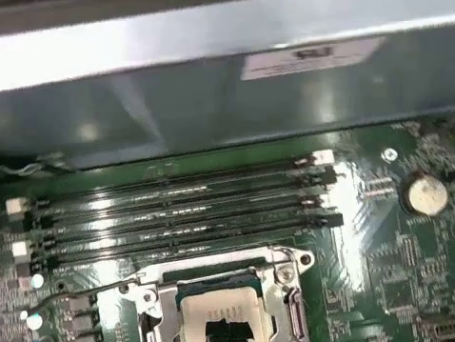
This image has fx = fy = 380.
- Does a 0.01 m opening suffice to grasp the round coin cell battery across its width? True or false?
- False.
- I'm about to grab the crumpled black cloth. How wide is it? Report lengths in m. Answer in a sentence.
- I can't answer that: there isn't a crumpled black cloth in the photo.
